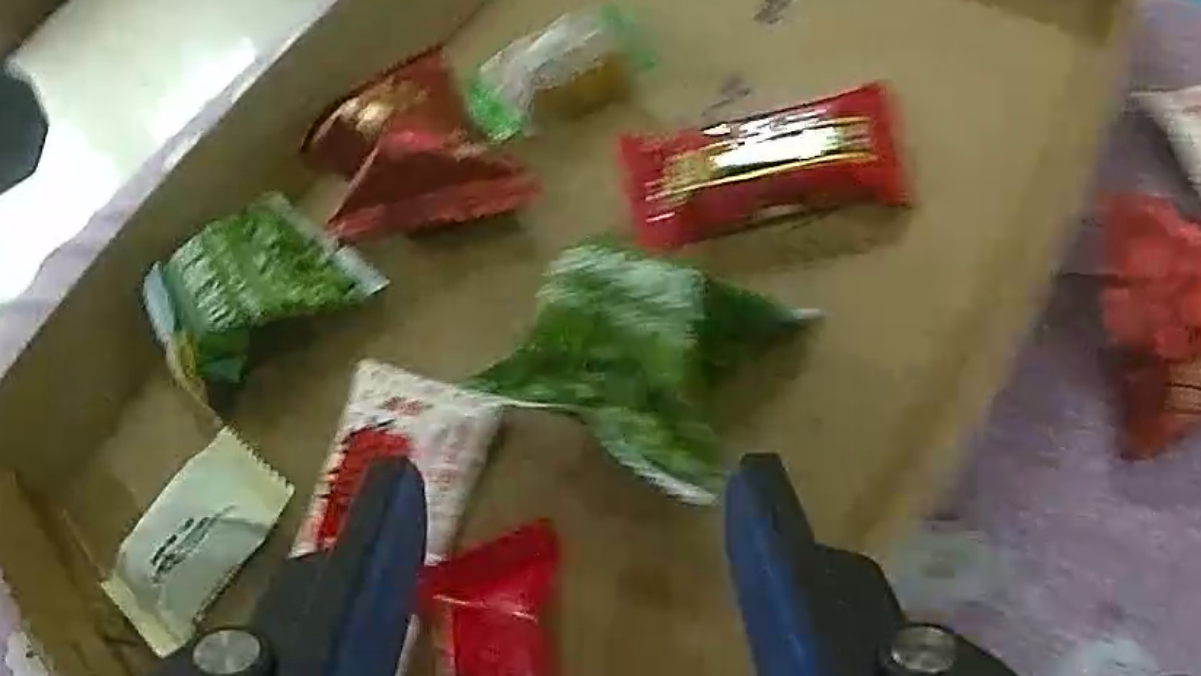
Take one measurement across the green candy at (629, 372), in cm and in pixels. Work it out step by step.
Real span ~ 3.6 cm
Edges: (595, 435), (688, 265)
Apparent span = sqrt((688 - 595)**2 + (435 - 265)**2) = 194 px
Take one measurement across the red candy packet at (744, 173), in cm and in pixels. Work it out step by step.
Real span ~ 6.3 cm
Edges: (626, 198), (895, 142)
Apparent span = sqrt((895 - 626)**2 + (198 - 142)**2) = 275 px
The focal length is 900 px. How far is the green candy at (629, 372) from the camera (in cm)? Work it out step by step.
Distance = focal length * real span / apparent span = 900 * 3.6 / 194 = 16.7 cm
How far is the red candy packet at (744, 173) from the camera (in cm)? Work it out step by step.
Distance = focal length * real span / apparent span = 900 * 6.3 / 275 = 20.6 cm
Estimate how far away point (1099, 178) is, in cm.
18.6
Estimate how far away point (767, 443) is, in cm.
17.4
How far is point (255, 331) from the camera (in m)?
0.229
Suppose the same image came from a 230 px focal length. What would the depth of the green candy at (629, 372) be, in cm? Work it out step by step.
Distance = focal length * real span / apparent span = 230 * 3.6 / 194 = 4.3 cm
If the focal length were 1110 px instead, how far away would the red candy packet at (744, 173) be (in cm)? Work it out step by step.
Distance = focal length * real span / apparent span = 1110 * 6.3 / 275 = 25.4 cm
